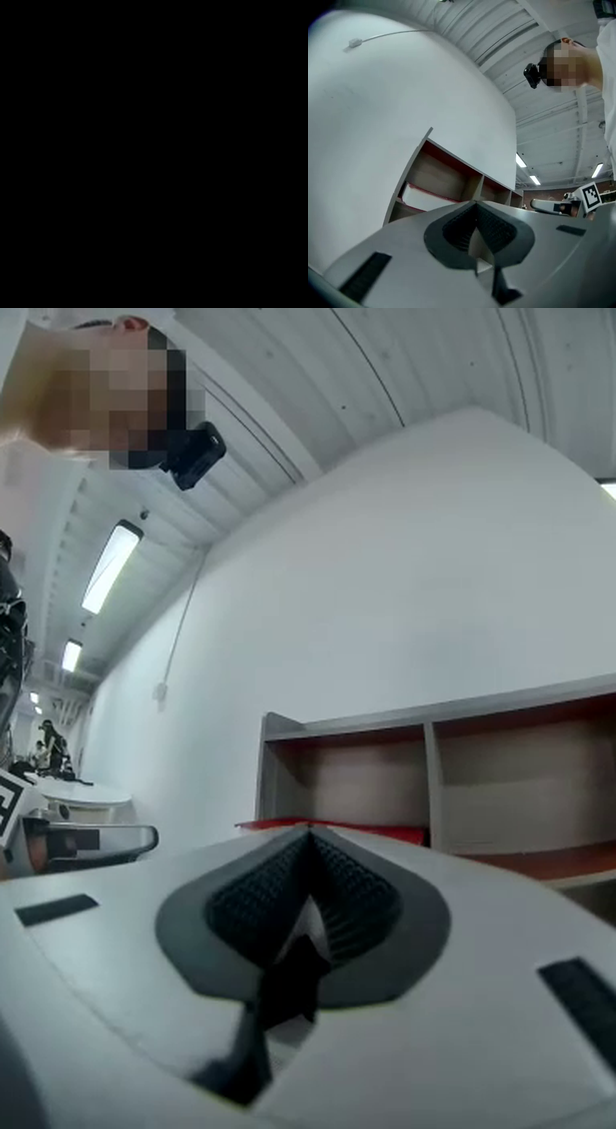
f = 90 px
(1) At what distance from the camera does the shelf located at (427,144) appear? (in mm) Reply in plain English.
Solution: 349 millimeters from the camera.
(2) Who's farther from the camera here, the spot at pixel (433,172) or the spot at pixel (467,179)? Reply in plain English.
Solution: The farther one is the spot at pixel (467,179).
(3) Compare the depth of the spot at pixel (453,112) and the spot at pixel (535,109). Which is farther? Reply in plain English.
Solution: The spot at pixel (535,109) is farther.
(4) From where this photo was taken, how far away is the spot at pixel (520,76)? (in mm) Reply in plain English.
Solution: The camera is 1036 millimeters from the spot at pixel (520,76).
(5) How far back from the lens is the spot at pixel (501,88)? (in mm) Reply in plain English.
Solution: About 1343 millimeters from the camera.
